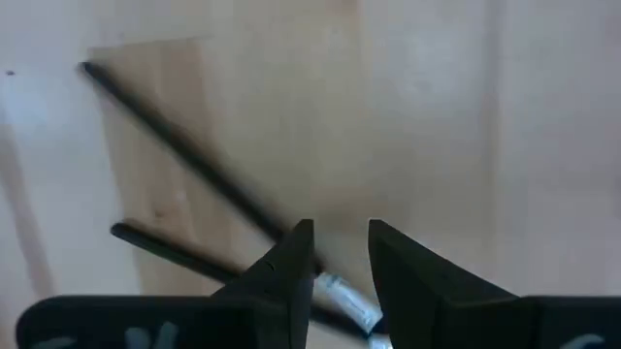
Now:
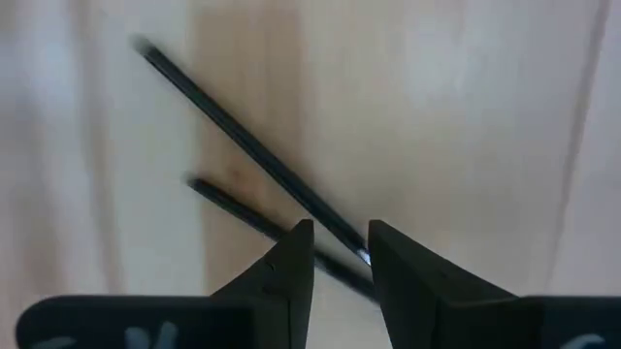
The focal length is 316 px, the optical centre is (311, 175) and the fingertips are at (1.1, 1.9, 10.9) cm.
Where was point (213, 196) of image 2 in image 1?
[140, 241]
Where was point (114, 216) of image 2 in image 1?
[45, 270]
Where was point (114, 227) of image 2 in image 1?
[47, 280]
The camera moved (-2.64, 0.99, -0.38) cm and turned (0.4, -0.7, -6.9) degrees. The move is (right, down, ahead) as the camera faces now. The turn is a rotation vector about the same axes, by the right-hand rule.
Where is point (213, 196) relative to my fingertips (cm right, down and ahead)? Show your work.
Same point in image 1: (140, 241)
Lens distortion: small
Without the rotation = (140, 241) rotated by (-0.4, 0.7, 6.9) degrees = (138, 222)
Disparity in x = 138 - 213 = -75 px
Pixels from centre = 138 - 311 = -173 px
Depth = (focal length * move right - pixels from centre * move ahead) / disparity = (316 * (-2.64) - (-173) * (-0.38)) / (-75) = (-834.24 - 65.74) / (-75) = -899.98 / (-75) = 12.0 cm
Right of the camera = (x - centre x) * depth / focal length = (213 - 311) * 12.0 / 316 = -3.7 cm
Down from the camera = (y - centre y) * depth / focal length = (196 - 175) * 12.0 / 316 = 0.8 cm
Offset = (right, down, depth) - fingertips = (-3.7, 0.8, 12.0) - (1.1, 1.9, 10.9) = (-4.8, -1.1, 1.1) cm
Would the fingertips close on that exact spot? maybe
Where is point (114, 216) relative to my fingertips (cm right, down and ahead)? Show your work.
Same point in image 1: (45, 270)
Lens distortion: small
Without the rotation = (45, 270) rotated by (-0.4, 0.7, 6.9) degrees = (42, 239)
Disparity in x = 42 - 114 = -72 px
Pixels from centre = 42 - 311 = -269 px
Depth = (focal length * move right - pixels from centre * move ahead) / disparity = (316 * (-2.64) - (-269) * (-0.38)) / (-72) = (-834.24 - 102.22) / (-72) = -936.46 / (-72) = 13.0 cm
Right of the camera = (x - centre x) * depth / focal length = (114 - 311) * 13.0 / 316 = -8.1 cm
Down from the camera = (y - centre y) * depth / focal length = (216 - 175) * 13.0 / 316 = 1.7 cm
Offset = (right, down, depth) - fingertips = (-8.1, 1.7, 13.0) - (1.1, 1.9, 10.9) = (-9.2, -0.2, 2.1) cm
Would the fingertips close on that exact spot? no
